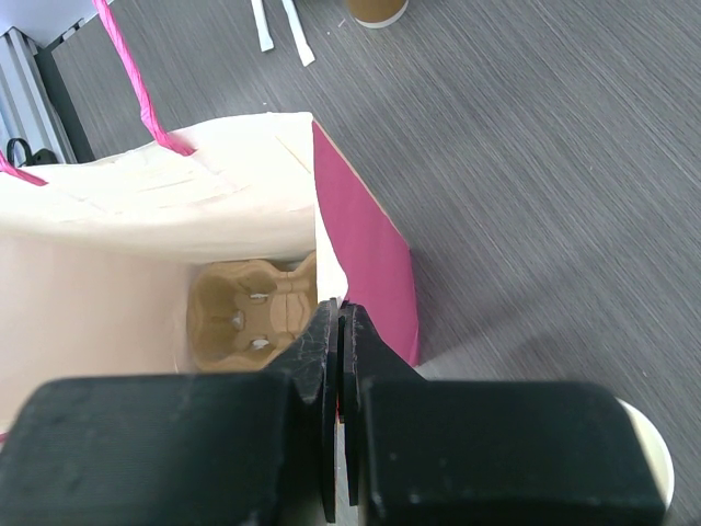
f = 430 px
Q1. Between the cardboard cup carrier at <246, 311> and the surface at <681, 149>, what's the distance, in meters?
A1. They're about 0.405 m apart.

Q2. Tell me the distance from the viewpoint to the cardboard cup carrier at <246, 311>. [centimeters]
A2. The depth is 40.7 cm.

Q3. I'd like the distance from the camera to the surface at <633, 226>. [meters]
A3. Its depth is about 0.356 m.

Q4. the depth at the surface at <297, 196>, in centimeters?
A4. Close to 22.5 cm.

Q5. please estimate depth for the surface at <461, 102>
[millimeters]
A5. It's roughly 411 mm from the lens.

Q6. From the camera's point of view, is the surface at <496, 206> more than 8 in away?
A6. yep

